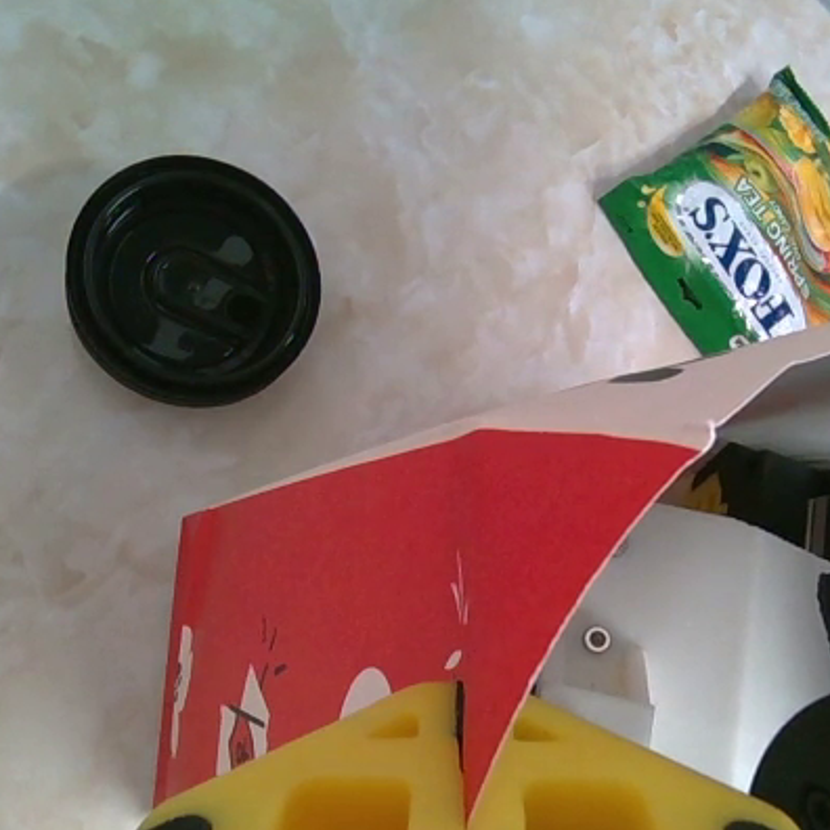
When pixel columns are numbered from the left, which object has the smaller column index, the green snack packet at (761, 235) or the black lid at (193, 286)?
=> the black lid
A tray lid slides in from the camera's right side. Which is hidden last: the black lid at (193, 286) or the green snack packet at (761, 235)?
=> the black lid
